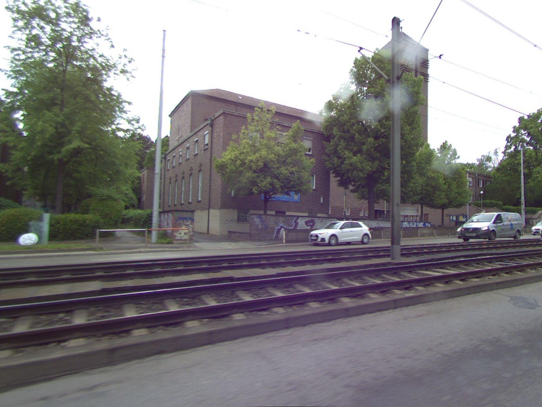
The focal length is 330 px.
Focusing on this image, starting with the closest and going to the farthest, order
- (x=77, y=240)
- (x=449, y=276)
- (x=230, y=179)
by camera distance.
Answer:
1. (x=449, y=276)
2. (x=77, y=240)
3. (x=230, y=179)

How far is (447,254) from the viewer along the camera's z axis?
11049 mm

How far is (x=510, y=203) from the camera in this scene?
55574 mm

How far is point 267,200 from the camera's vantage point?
28772 mm

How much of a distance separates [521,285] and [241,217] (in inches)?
884

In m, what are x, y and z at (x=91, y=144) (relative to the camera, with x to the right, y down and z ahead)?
(-11.35, -3.60, 21.98)

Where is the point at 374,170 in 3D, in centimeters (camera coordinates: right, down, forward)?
(1036, -323, 3291)

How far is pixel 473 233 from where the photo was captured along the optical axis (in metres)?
21.2

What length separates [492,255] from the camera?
36.1ft

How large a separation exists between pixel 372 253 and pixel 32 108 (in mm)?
22760

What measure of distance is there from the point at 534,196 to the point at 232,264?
59.4m

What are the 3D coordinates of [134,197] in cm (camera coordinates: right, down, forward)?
(-2132, -97, 5389)

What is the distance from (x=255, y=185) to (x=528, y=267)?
14950 mm

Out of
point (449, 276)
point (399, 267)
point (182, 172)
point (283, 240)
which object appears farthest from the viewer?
point (182, 172)

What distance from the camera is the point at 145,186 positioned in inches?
2271

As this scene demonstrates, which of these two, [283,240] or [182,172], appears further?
[182,172]

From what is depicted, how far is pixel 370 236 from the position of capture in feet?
67.3

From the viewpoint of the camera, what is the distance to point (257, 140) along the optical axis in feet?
80.5

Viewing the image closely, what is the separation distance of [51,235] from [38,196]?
3198 cm

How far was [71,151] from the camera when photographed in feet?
71.4

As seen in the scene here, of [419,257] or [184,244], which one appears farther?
[184,244]

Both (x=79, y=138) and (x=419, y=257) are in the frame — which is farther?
(x=79, y=138)

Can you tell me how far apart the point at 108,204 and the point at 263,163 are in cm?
1005
